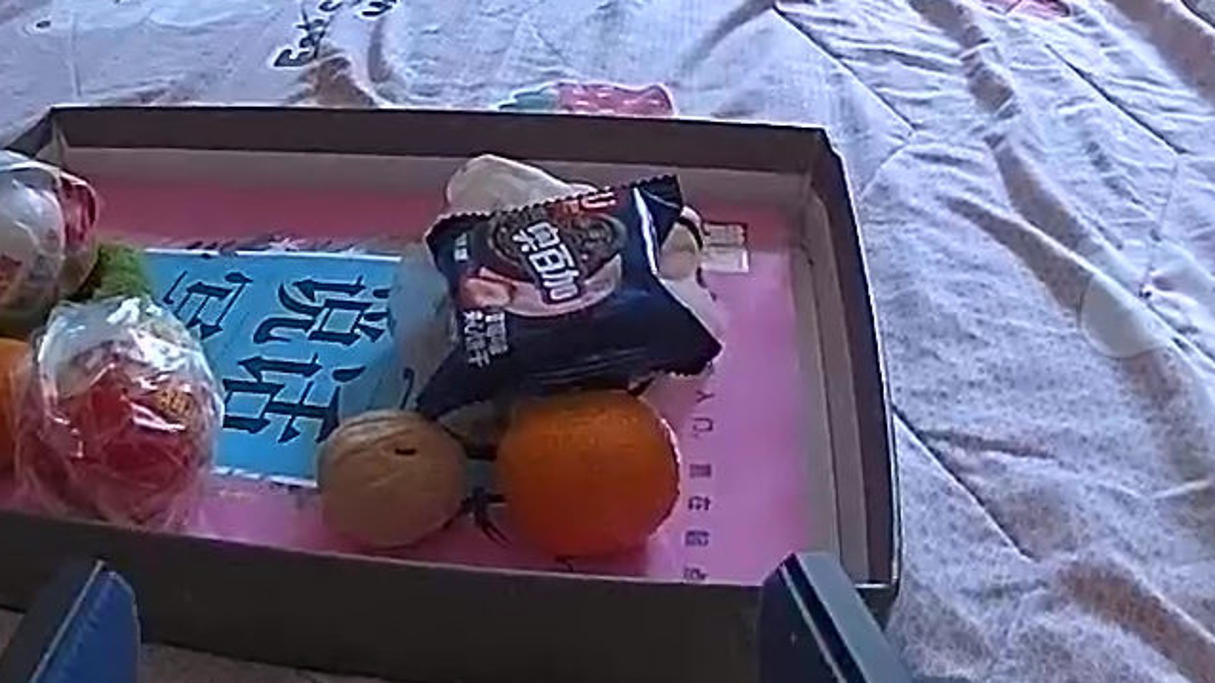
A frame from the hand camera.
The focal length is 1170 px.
Which direction, right or left from the camera's perspective, does the red wrapped ball travel if someone pushes it directly toward the walnut? right
After a horizontal mirror of the image, is the walnut found to the left or right of the red wrapped ball? left
